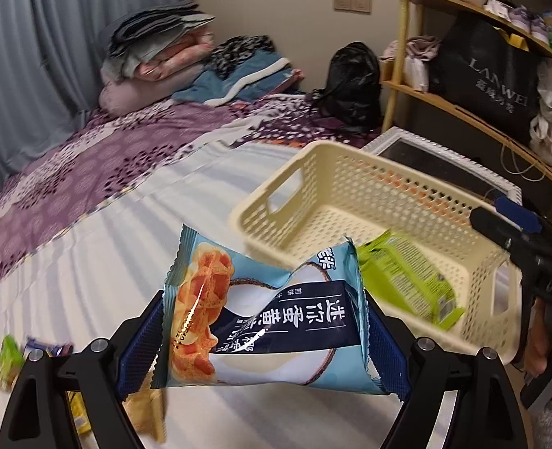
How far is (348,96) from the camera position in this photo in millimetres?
753

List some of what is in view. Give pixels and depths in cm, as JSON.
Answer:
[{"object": "striped sheet", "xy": [100, 244], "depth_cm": 36.2}, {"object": "cream perforated basket", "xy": [344, 187], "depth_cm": 34.0}, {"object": "blue snack packet", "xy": [267, 318], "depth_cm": 9.2}]

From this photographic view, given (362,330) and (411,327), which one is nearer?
(362,330)

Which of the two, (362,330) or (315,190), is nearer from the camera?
(362,330)

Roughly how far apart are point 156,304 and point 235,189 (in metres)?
0.352

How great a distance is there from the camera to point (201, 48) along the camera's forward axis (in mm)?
1011

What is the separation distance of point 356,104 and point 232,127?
0.433m

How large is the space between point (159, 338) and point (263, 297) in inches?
1.87

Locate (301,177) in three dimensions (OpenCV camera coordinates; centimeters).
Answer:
(3.2, -5.7, 30.4)

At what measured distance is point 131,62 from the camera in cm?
83.4

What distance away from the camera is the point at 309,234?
0.339 metres

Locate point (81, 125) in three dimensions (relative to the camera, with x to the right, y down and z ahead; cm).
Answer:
(-104.0, -54.5, 97.0)

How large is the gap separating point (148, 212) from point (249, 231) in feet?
0.887

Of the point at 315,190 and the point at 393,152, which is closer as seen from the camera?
the point at 315,190

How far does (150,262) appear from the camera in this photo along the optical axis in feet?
1.054

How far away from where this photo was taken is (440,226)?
276 mm

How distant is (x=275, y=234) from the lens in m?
0.292

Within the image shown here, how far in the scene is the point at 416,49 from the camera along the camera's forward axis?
481mm
